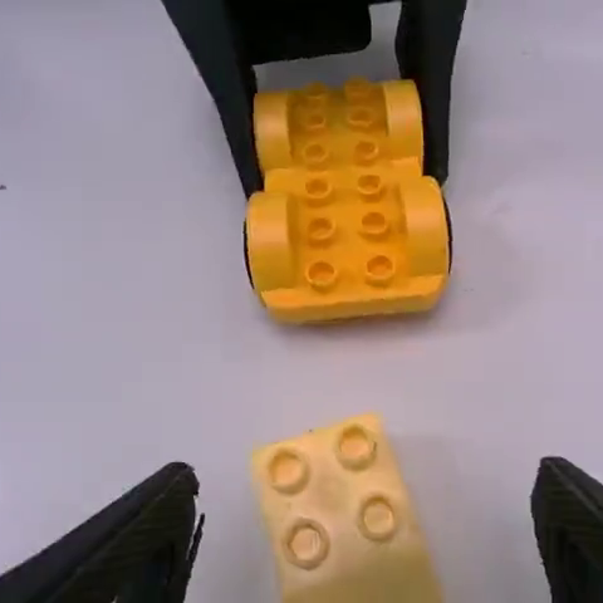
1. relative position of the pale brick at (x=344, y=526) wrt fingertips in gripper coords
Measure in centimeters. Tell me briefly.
Move 0.5 cm left, 1.5 cm down and 0.4 cm forward.
